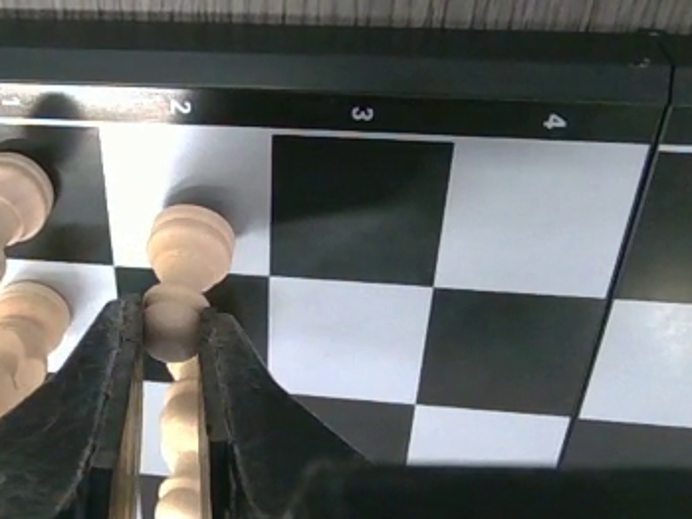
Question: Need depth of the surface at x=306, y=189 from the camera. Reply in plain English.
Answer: The camera is separated from the surface at x=306, y=189 by 15.9 cm.

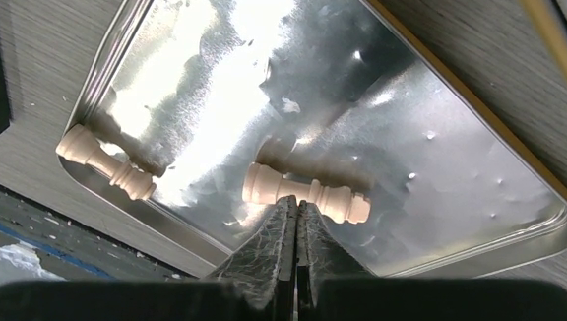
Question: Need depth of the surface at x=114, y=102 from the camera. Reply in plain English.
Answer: The camera is separated from the surface at x=114, y=102 by 19.6 cm.

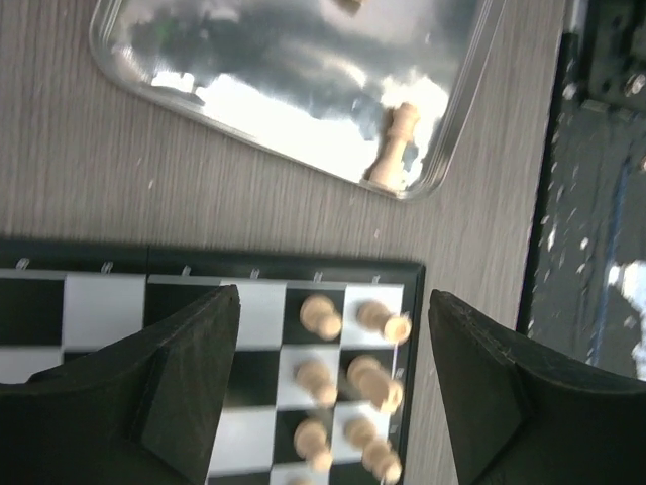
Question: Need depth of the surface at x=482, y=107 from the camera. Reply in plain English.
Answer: The camera is separated from the surface at x=482, y=107 by 25.8 cm.

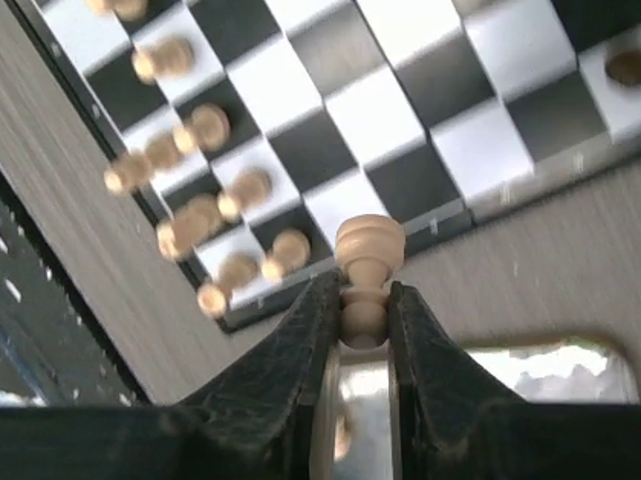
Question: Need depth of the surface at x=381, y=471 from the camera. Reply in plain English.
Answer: The camera is separated from the surface at x=381, y=471 by 36.2 cm.

